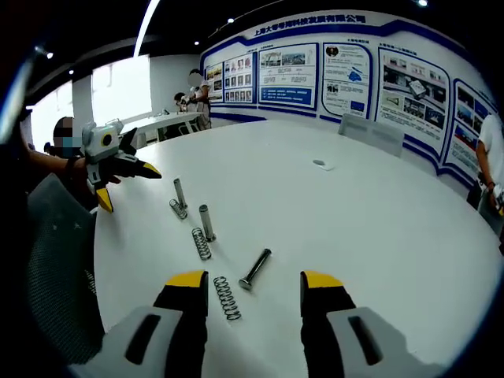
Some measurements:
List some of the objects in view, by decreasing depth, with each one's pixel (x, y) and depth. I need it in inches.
1. grey chair: [141, 138], 69.0 in
2. white desk: [143, 125], 65.4 in
3. grey chair: [386, 138], 26.8 in
4. white plastic object: [321, 164], 18.5 in
5. metal pin: [182, 202], 11.1 in
6. metal spring: [181, 213], 10.7 in
7. metal pin: [210, 236], 8.8 in
8. metal spring: [202, 247], 8.4 in
9. metal pin: [246, 283], 6.3 in
10. metal spring: [229, 306], 5.8 in

